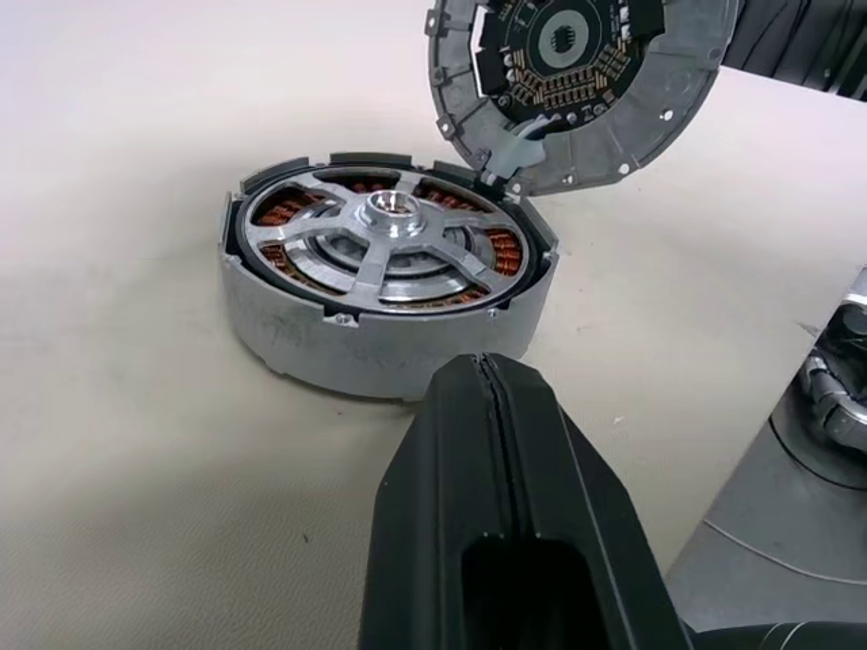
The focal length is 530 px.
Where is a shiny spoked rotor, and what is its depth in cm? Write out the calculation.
Pixel: (386, 240)
Opposite edges: (238, 236), (527, 244)
Span in pixels = √((527 - 238)² + (244 - 236)²) = 289 px
True span ≈ 8.0 cm
Distance from the camera = focal length · true span / span in pixels = 530 · 8.0 / 289 = 14.7 cm
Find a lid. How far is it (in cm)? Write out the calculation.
Pixel: (561, 95)
Opposite edges: (434, 97), (703, 97)
Span in pixels = 703 - 434 = 269 px
True span ≈ 8.0 cm
Distance from the camera = focal length · true span / span in pixels = 530 · 8.0 / 269 = 15.8 cm
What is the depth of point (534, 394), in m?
0.074
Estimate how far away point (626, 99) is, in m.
0.144
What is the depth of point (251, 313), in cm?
13.2
